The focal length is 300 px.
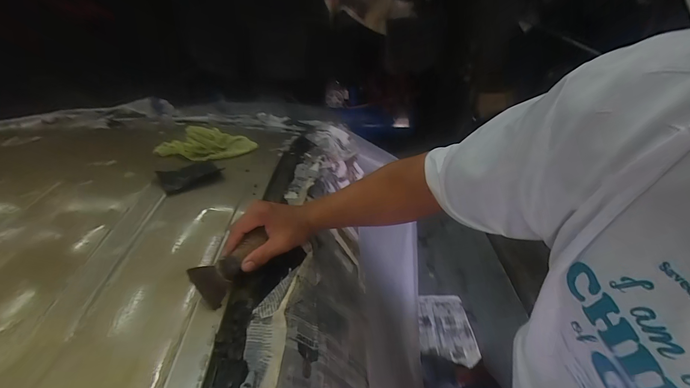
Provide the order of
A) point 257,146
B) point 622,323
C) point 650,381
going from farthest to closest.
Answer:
point 257,146, point 622,323, point 650,381

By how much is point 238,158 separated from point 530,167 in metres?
0.60

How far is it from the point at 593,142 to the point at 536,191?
0.07 m

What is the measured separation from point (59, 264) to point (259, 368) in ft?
1.01

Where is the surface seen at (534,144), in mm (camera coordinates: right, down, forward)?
(175, -46, 280)

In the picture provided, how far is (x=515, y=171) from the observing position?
304 mm

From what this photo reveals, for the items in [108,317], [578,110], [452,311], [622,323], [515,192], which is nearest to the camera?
[622,323]

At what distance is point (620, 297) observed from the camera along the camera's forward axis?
20.7cm

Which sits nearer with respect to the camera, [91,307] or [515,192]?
[515,192]

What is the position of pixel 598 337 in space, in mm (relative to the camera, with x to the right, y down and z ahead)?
(191, 108, 229)

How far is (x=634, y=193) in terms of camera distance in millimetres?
203

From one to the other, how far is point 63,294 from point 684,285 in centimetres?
57.9

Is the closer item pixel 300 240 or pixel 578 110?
pixel 578 110

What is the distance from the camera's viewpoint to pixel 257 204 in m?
0.44

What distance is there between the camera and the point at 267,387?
318 mm

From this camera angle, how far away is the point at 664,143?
7.54 inches

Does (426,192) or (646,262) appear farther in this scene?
(426,192)

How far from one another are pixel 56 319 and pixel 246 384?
23.9cm

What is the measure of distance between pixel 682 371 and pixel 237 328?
0.39 m

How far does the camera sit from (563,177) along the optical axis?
0.829 ft

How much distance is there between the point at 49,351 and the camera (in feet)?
1.05

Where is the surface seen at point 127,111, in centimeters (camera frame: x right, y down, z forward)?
(-75.4, -28.6, 105.4)

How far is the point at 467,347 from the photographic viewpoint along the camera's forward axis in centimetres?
125.4
